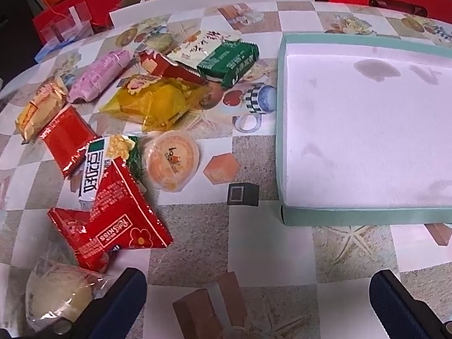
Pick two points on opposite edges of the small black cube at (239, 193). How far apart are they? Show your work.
Real span: about 2.5 cm
Endpoints: (227, 193), (259, 194)
Span in the image = sqrt((259 - 227)^2 + (194 - 193)^2) = 32 px
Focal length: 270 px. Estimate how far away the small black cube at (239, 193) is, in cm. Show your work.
Distance = focal length * real span / span in the image = 270 * 2.5 / 32 = 21.1 cm
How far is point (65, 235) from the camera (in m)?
0.158
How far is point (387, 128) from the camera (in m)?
0.228
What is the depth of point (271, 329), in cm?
15.9
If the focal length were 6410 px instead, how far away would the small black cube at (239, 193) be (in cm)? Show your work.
Distance = focal length * real span / span in the image = 6410 * 2.5 / 32 = 500.8 cm
